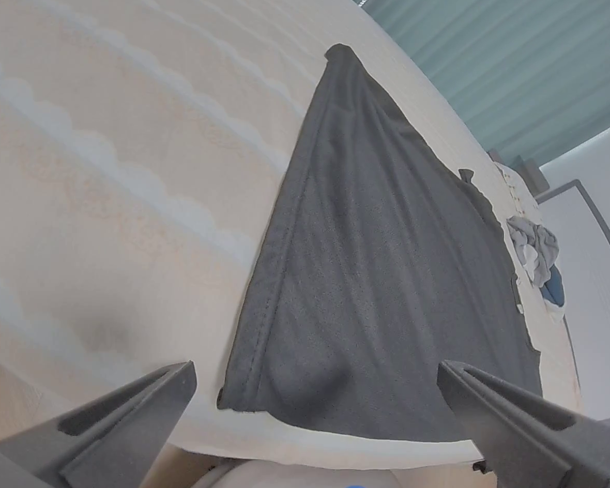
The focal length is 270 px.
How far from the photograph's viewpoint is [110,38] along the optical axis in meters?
0.127

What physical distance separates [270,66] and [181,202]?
182 millimetres

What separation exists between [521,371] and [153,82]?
59.1 cm

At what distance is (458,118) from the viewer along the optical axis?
112.9 cm

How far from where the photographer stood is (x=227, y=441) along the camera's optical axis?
0.107m

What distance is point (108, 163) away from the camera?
0.107m

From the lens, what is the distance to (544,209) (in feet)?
4.763

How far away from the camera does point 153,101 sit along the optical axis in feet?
0.440

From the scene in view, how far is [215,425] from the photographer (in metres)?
0.104

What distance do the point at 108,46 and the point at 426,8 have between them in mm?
1646

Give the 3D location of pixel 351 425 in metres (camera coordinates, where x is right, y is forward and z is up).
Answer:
(0.025, 0.133, -0.103)

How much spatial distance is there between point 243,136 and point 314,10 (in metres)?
0.478

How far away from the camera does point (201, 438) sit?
0.331 ft

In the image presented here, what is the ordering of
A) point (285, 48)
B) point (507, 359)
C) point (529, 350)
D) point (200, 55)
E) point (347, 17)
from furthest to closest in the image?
point (347, 17) > point (529, 350) > point (507, 359) > point (285, 48) > point (200, 55)

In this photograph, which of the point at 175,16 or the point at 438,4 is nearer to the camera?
the point at 175,16

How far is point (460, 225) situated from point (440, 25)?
57.57 inches

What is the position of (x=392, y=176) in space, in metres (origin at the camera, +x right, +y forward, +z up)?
(0.093, 0.272, 0.072)

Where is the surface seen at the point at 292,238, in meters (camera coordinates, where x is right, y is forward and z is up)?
(-0.007, 0.154, 0.003)

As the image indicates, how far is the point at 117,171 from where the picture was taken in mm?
108

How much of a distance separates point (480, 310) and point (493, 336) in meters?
0.049

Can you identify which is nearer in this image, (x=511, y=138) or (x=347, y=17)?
(x=347, y=17)

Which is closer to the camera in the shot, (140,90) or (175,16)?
(140,90)

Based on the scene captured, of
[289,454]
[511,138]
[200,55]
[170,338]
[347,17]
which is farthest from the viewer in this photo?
[511,138]
